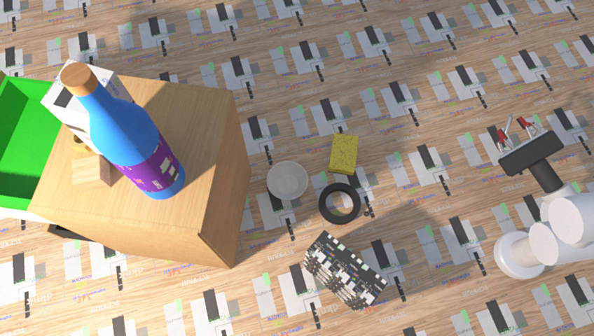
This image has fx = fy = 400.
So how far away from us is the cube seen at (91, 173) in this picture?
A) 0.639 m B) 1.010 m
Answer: A
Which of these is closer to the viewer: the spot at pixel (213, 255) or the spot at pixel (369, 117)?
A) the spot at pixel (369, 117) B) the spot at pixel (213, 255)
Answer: B
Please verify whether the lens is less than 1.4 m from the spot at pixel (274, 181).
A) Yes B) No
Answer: A
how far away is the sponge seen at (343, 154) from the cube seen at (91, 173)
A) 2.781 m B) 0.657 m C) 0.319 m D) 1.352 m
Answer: B
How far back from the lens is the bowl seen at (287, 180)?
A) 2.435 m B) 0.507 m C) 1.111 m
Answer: C
